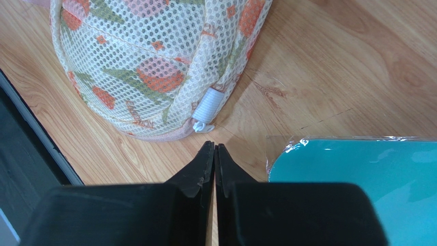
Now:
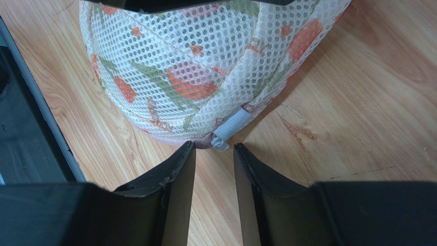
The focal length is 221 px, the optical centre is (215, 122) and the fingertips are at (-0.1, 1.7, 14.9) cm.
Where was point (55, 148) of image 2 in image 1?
[40, 148]
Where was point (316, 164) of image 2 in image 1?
[288, 117]
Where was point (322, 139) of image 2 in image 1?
[290, 95]
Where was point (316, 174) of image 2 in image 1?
[288, 127]
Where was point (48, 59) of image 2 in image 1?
[22, 58]
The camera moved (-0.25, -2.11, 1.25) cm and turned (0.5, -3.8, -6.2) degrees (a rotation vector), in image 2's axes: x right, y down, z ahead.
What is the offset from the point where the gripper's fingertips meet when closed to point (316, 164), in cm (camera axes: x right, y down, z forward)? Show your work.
Same point in image 1: (288, 117)
Lens distortion: small
Corrected for the turn = (288, 117) rotated by (-0.5, 3.8, 6.2) degrees = (305, 128)
Parallax in y = 128 - 164 = -36 px
Pixels from centre = 128 - 122 = 6 px
Depth = (focal length * move down - pixels from centre * move ahead) / parallax = (221 * (-2.11) - 6 * 1.25) / (-36) = (-466.31 - 7.5) / (-36) = -473.81 / (-36) = 13.2 cm
Right of the camera = (x - centre x) * depth / focal length = (316 - 215) * 13.2 / 221 = 6.0 cm
Down from the camera = (y - centre y) * depth / focal length = (164 - 122) * 13.2 / 221 = 2.5 cm
From the fingertips = (right, down, depth) - fingertips = (6.0, 2.5, 13.2) - (-0.1, 1.7, 14.9) = (6.1, 0.8, -1.7) cm
Between the fingers? no
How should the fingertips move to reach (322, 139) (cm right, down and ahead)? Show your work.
Same point in image 1: (290, 95)
Lens distortion: small
Corrected for the turn = (290, 95) rotated by (-0.5, 3.8, 6.2) degrees = (309, 106)
Parallax in y = 106 - 139 = -33 px
Pixels from centre = 106 - 122 = -16 px
Depth = (focal length * move down - pixels from centre * move ahead) / parallax = (221 * (-2.11) - (-16) * 1.25) / (-33) = (-466.31 - (-20)) / (-33) = -446.31 / (-33) = 13.5 cm
Right of the camera = (x - centre x) * depth / focal length = (322 - 215) * 13.5 / 221 = 6.5 cm
Down from the camera = (y - centre y) * depth / focal length = (139 - 122) * 13.5 / 221 = 1.0 cm
From the fingertips = (right, down, depth) - fingertips = (6.5, 1.0, 13.5) - (-0.1, 1.7, 14.9) = (6.6, -0.7, -1.4) cm
Between the fingers? no
